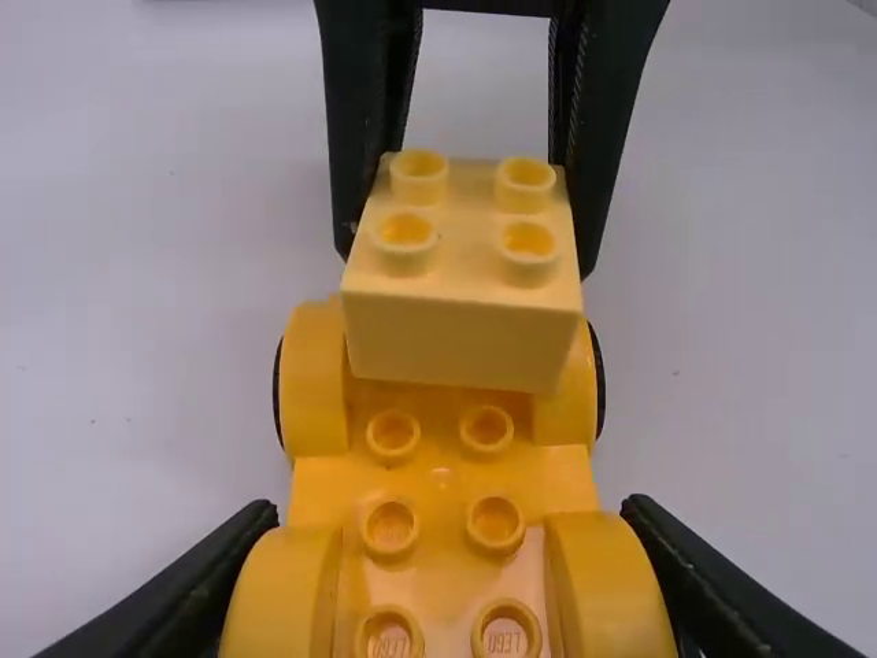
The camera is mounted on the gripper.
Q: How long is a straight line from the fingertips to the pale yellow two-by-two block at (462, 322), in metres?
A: Approximately 0.041m.
